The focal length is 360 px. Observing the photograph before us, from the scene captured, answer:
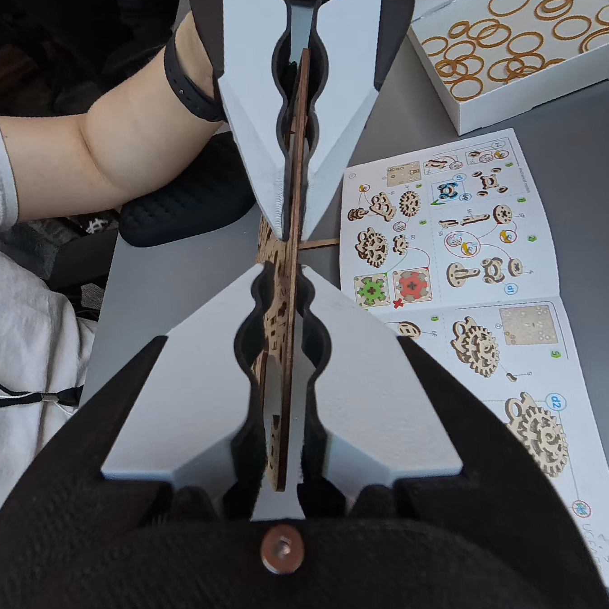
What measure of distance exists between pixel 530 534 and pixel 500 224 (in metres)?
0.24

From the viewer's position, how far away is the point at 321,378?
3.26 inches

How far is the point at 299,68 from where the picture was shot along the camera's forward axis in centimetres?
15.3

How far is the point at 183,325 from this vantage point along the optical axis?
98mm

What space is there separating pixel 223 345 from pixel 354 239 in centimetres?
22.2

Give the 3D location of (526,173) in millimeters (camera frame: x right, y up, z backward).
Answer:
(162, 96, -272)

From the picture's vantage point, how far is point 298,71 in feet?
0.51

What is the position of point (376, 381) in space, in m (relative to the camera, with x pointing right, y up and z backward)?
(0.016, -0.017, -0.083)

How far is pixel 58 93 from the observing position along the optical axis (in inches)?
94.85

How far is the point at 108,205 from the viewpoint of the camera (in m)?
0.40

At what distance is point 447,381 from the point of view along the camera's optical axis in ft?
0.28

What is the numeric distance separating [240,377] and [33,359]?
0.37 m

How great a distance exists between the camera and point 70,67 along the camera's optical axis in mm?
2389

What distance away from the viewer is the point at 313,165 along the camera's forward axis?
131 mm

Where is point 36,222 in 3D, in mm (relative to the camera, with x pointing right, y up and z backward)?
(-1259, 381, -1633)

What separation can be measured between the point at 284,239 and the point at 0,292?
1.154 ft

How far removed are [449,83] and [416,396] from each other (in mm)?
365

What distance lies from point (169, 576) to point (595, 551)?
0.769 ft
